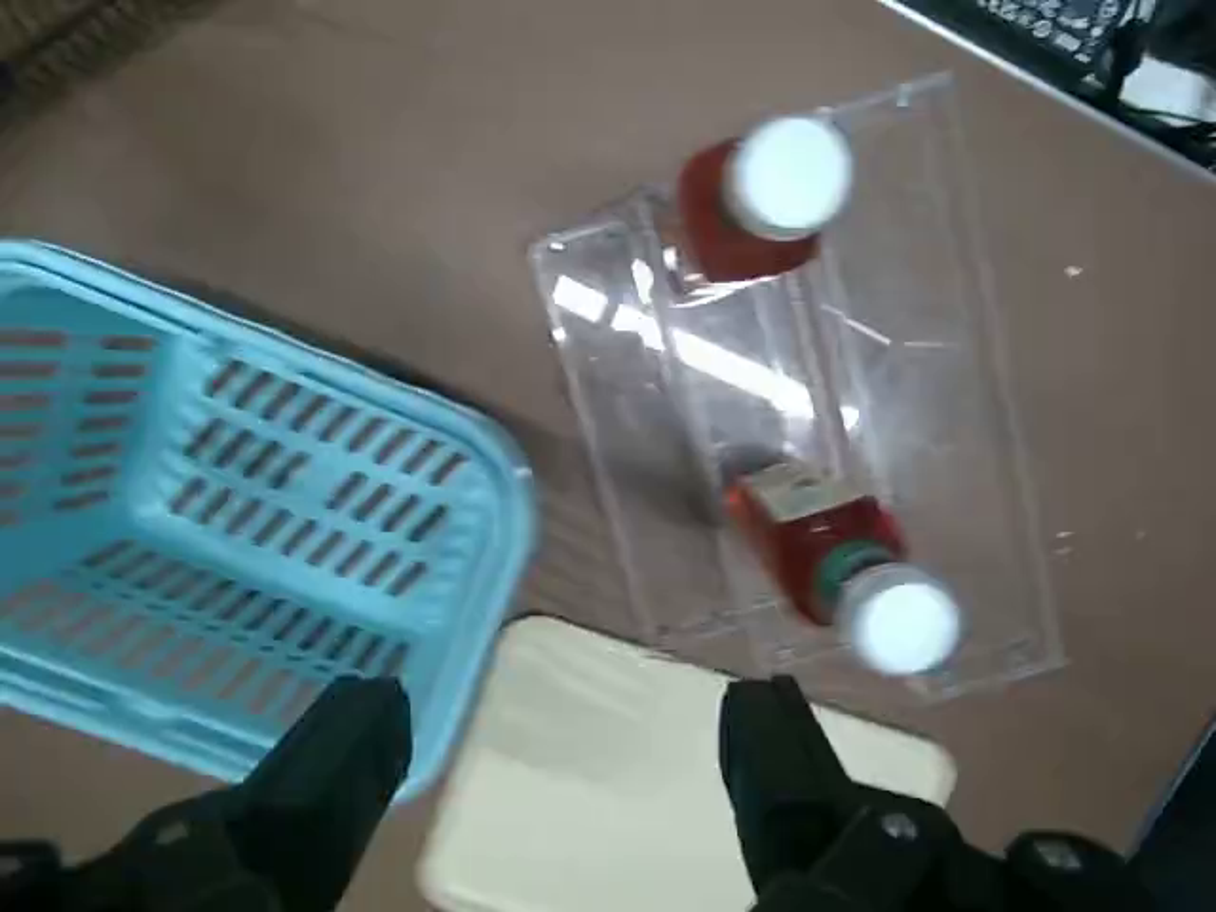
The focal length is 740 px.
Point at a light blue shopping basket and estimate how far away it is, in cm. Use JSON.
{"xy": [247, 521], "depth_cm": 54.8}
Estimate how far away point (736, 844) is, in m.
0.594
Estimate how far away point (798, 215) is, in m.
0.255
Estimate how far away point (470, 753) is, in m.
0.579
